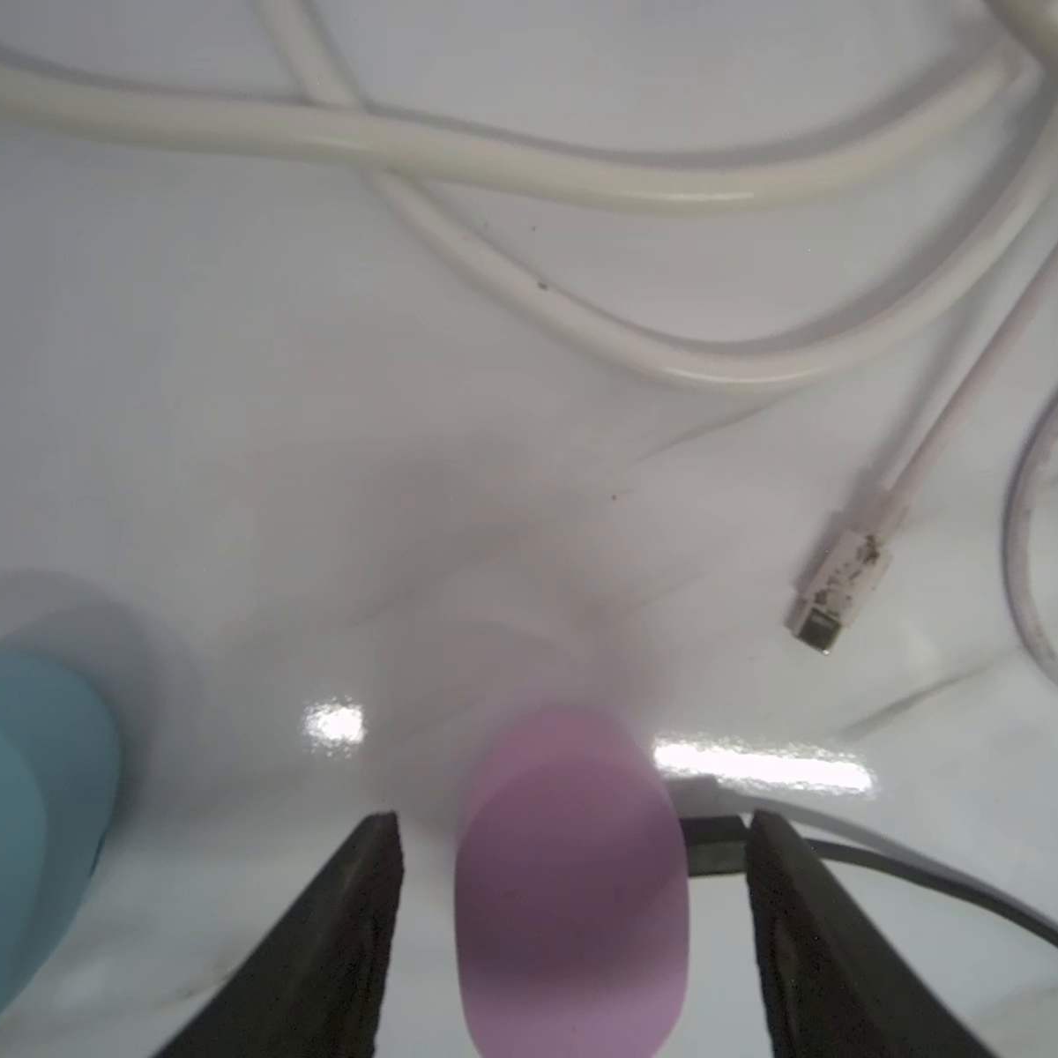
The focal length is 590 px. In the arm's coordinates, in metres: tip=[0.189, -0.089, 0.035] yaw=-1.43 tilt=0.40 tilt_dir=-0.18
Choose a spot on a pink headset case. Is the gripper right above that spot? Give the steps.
Pink headset case: pixel (569, 881)
Where the gripper would land: (577, 851)
Error right in the picture ≈ -0.002 m
Error up in the picture ≈ -0.003 m
Picture right, in the arm's axes = (cos(yaw), sin(yaw)) = (cos(-1.43), sin(-1.43)) = (0.140, -0.990)
Picture up, in the arm's axes = (-sin(yaw), cos(yaw)) = (0.990, 0.140)
Move = error right * picture right + error up * picture up = -0.002 * (0.140, -0.990) + (-0.003) * (0.990, 0.140) = (-0.003, 0.002) m
New position = tip + move = (0.189, -0.089) + (-0.003, 0.002) = (0.186, -0.087) m
Length of the move = sqrt((-0.003)^2 + 0.002^2) = 0.004 m
Lined up (within 0.02 m)? 0.004 < 0.02, so yes
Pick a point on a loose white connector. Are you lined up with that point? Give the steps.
Loose white connector: pixel (839, 587)
Where the gripper would land: (577, 851)
Error right in the picture ≈ 0.056 m
Error up in the picture ≈ 0.034 m
Picture right, in the arm's axes = (cos(yaw), sin(yaw)) = (cos(-1.43), sin(-1.43)) = (0.140, -0.990)
Picture up, in the arm's axes = (-sin(yaw), cos(yaw)) = (0.990, 0.140)
Move = error right * picture right + error up * picture up = 0.056 * (0.140, -0.990) + 0.034 * (0.990, 0.140) = (0.042, -0.051) m
New position = tip + move = (0.189, -0.089) + (0.042, -0.051) = (0.231, -0.140) m
Length of the move = sqrt(0.042^2 + (-0.051)^2) = 0.066 m
Lined up (within 0.02 m)? 0.066 >= 0.02, so no
